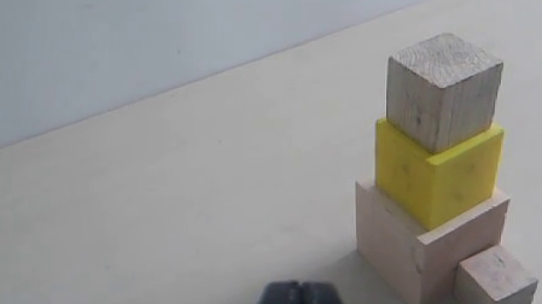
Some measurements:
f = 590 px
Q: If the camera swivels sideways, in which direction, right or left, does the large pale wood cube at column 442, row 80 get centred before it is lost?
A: right
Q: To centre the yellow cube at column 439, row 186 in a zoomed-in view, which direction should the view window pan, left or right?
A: right
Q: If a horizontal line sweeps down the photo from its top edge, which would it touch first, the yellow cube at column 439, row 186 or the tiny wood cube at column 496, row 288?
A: the yellow cube
